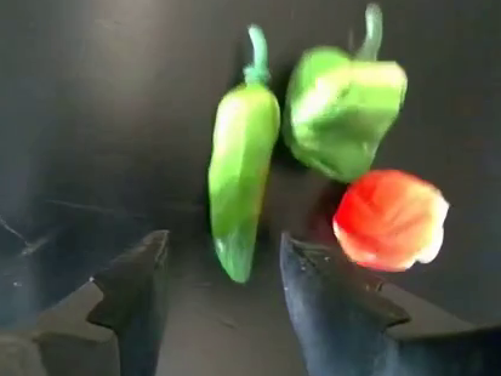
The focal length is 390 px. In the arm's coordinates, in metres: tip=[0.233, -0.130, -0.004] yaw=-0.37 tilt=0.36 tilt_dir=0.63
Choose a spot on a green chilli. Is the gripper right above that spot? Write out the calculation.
Green chilli: pixel (242, 180)
Spot straight below the gripper: (230, 251)
Gap right in the picture ≈ 0.000 m
Gap up in the picture ≈ 0.020 m
Picture right, in the arm's axes = (cos(yaw), sin(yaw)) = (cos(-0.37), sin(-0.37)) = (0.932, -0.362)
Picture up, in the arm's axes = (-sin(yaw), cos(yaw)) = (0.362, 0.932)
Move = gap right × picture right + gap up × picture up = 0.000 × (0.932, -0.362) + 0.020 × (0.362, 0.932) = (0.007, 0.019) m
Target = tip + move = (0.233, -0.130) + (0.007, 0.019) = (0.240, -0.111) m
Length of the move = √(0.007² + 0.019²) = 0.02025 m
Lined up (within 0.02 m)? 0.02025 ≥ 0.02, so no
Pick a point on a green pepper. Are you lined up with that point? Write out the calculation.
Green pepper: pixel (346, 98)
Spot straight below the gripper: (230, 251)
Gap right in the picture ≈ 0.020 m
Gap up in the picture ≈ 0.039 m
Picture right, in the arm's axes = (cos(yaw), sin(yaw)) = (cos(-0.37), sin(-0.37)) = (0.932, -0.362)
Picture up, in the arm's axes = (-sin(yaw), cos(yaw)) = (0.362, 0.932)
Move = gap right × picture right + gap up × picture up = 0.020 × (0.932, -0.362) + 0.039 × (0.362, 0.932) = (0.033, 0.029) m
Target = tip + move = (0.233, -0.130) + (0.033, 0.029) = (0.266, -0.101) m
Length of the move = √(0.033² + 0.029²) = 0.044 m
Lined up (within 0.02 m)? 0.044 ≥ 0.02, so no
